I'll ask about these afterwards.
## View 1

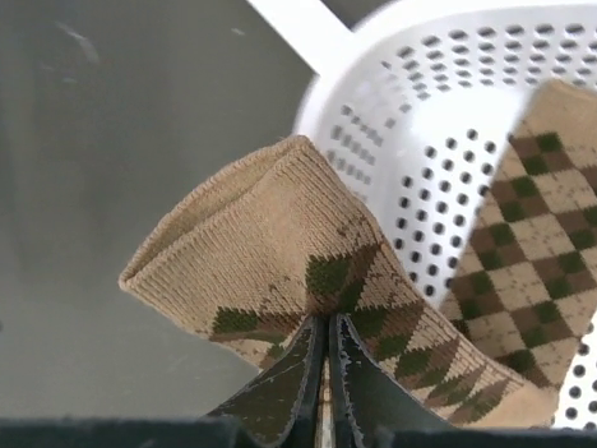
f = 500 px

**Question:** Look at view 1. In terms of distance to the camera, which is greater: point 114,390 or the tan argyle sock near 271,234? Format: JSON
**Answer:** {"answer": "point 114,390"}

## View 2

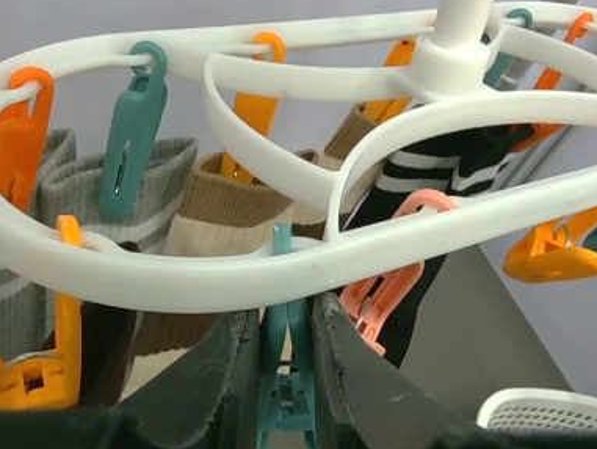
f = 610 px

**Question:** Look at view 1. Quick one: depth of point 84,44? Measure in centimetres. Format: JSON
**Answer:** {"answer_cm": 36.2}

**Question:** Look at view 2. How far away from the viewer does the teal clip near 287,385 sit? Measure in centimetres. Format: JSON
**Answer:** {"answer_cm": 14.0}

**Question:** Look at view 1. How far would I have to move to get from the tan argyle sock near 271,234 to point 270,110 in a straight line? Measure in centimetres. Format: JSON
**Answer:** {"answer_cm": 19.5}

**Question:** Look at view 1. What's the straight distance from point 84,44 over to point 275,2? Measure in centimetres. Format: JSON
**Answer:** {"answer_cm": 14.6}

